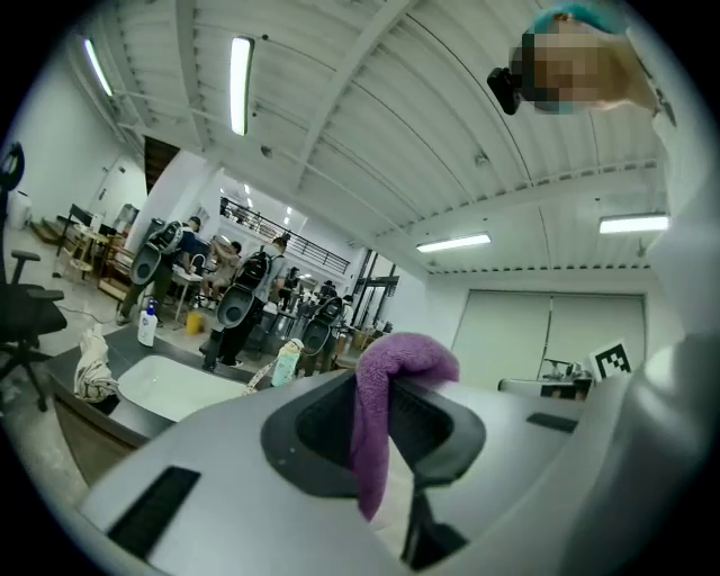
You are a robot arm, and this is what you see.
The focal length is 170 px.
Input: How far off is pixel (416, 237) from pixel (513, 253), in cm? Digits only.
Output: 168.8
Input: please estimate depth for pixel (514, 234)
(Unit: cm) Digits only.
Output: 187.6
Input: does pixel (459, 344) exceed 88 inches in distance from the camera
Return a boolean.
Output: True
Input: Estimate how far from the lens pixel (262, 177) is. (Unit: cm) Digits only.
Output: 232.2
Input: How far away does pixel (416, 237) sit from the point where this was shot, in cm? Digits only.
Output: 290.4
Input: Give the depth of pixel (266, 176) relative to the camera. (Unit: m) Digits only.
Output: 2.340
